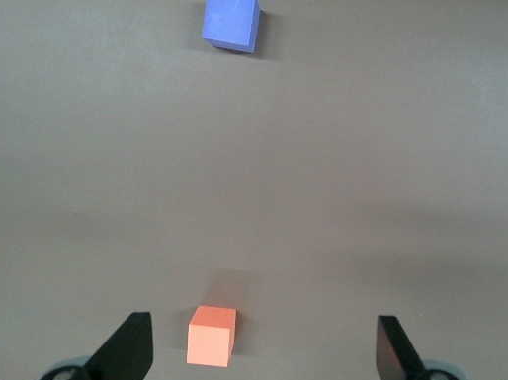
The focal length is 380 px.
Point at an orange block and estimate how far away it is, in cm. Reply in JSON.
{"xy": [211, 335], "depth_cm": 55.1}
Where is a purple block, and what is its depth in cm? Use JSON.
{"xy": [232, 20], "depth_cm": 47.1}
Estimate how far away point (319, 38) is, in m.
0.532
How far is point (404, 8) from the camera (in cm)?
52.5
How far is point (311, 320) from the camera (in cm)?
60.9
